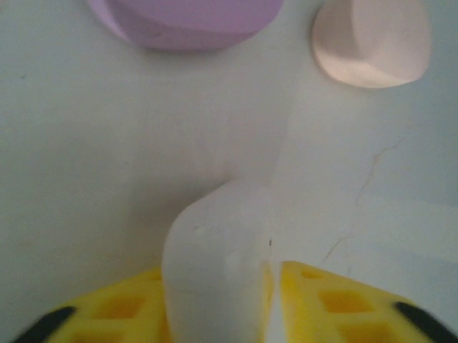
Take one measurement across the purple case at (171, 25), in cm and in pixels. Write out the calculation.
Physical span ≈ 4.7 cm
Edges: (106, 25), (266, 25)
Span in the image = 266 - 106 = 160 px
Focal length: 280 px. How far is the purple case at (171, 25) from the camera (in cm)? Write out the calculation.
Distance = focal length × physical span / span in the image = 280 × 4.7 / 160 = 8.2 cm
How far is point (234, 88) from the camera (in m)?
0.11
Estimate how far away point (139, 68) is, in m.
0.09
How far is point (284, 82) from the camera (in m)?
0.12
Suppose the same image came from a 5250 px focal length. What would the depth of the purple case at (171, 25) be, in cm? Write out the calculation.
Distance = focal length × physical span / span in the image = 5250 × 4.7 / 160 = 154.2 cm
